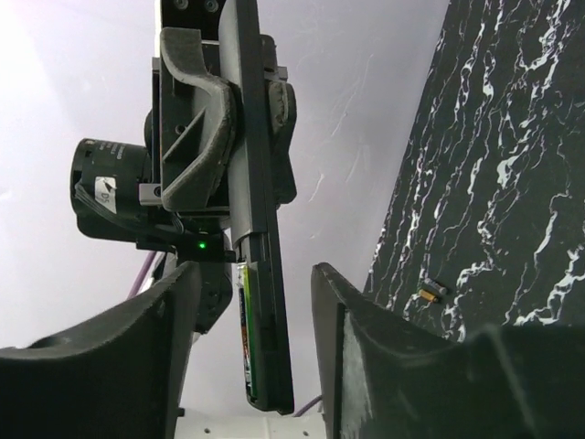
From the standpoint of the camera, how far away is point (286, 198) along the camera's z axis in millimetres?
198

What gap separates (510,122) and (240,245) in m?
0.515

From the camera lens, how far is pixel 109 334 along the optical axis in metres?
0.077

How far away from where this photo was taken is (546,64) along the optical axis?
0.496 metres

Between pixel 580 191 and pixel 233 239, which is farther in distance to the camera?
pixel 580 191

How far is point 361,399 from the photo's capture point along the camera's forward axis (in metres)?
0.070

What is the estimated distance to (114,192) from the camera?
10.26 inches

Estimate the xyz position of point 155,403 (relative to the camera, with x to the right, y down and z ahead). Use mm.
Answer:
(-32, 44, 92)

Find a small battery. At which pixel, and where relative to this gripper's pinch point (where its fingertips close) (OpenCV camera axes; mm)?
(429, 294), offset (216, 91, 445)

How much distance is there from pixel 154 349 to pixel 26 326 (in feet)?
2.487

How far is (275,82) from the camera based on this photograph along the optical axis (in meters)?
0.139

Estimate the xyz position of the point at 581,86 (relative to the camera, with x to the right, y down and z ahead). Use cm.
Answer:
(31.5, -14.5, 44.5)

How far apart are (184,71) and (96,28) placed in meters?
0.567

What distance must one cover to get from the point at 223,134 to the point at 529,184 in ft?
1.504

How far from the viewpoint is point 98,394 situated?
6.0 cm

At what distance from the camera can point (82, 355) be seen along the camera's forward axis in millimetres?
59

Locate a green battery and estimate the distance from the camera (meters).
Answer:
(247, 330), 0.124 meters

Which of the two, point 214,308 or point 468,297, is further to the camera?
point 468,297

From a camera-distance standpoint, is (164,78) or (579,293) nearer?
(164,78)

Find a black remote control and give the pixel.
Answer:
(260, 230)
